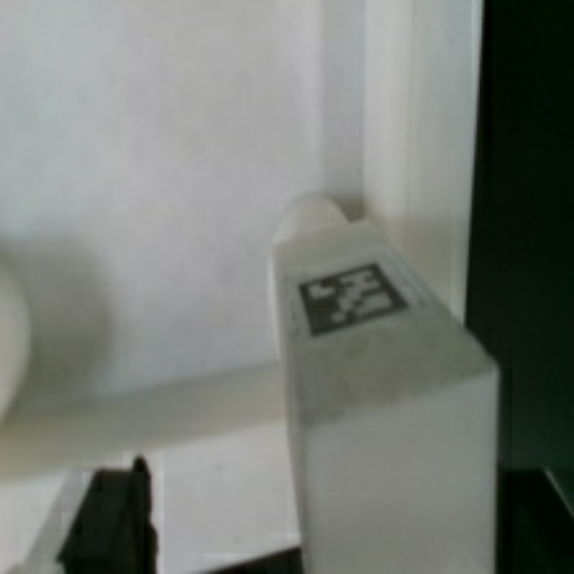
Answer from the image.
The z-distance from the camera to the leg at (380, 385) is 69 millimetres.
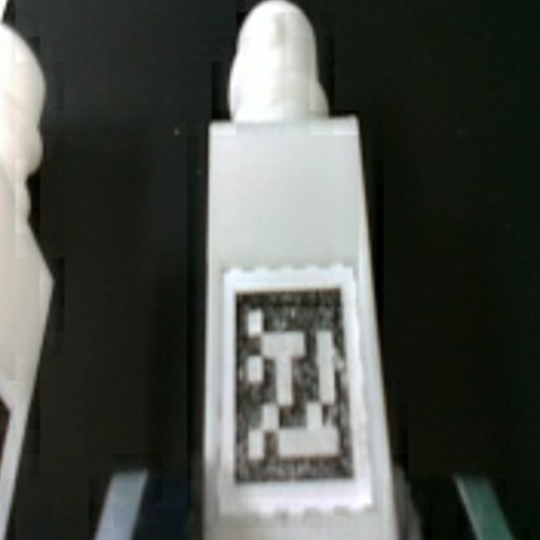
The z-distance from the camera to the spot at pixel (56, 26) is 148 millimetres.
